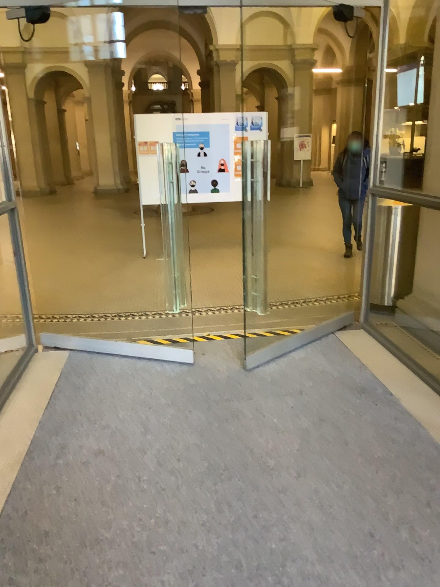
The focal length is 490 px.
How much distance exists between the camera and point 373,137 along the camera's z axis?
3.71 m

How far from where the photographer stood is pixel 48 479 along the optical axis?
2.30 metres

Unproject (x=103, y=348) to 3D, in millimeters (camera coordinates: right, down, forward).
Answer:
(-893, 474, 3740)

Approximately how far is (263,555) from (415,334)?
2.53 meters

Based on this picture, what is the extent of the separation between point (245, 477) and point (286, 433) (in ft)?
1.39

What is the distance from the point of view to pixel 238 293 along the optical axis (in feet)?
16.2

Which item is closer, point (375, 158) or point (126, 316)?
point (375, 158)

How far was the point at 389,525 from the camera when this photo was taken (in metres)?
1.97

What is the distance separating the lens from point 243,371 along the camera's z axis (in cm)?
336

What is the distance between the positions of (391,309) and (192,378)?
213 centimetres

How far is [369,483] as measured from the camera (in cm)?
221

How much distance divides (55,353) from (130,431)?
4.38ft

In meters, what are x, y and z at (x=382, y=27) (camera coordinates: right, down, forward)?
(1.18, -1.87, 3.50)

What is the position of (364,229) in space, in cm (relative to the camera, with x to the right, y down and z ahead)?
(117, -46, 391)

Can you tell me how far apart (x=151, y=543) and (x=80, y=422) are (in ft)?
3.40

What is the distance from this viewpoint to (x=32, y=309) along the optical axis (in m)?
4.55

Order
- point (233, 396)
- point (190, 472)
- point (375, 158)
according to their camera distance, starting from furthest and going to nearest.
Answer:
point (375, 158)
point (233, 396)
point (190, 472)

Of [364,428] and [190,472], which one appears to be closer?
[190,472]

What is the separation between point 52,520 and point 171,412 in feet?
3.13

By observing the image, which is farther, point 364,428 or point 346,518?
point 364,428

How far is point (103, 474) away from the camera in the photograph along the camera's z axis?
232 centimetres

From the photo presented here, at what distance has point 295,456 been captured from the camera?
2.43 metres

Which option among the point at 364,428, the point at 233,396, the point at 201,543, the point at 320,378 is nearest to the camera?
the point at 201,543
